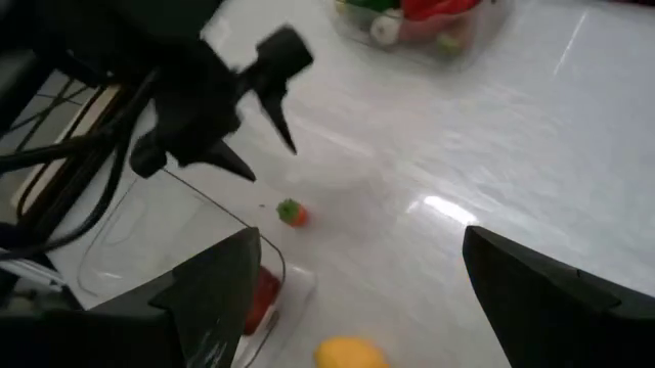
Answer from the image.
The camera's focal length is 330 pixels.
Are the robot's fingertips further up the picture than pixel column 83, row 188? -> No.
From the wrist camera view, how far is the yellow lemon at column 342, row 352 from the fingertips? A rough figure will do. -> About 0.27 m from the yellow lemon at column 342, row 352.
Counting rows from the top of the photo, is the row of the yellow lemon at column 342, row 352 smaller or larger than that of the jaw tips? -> The row number is larger for the yellow lemon at column 342, row 352.
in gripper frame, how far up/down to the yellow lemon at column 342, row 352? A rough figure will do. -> It's 0.22 m down in the gripper's frame.
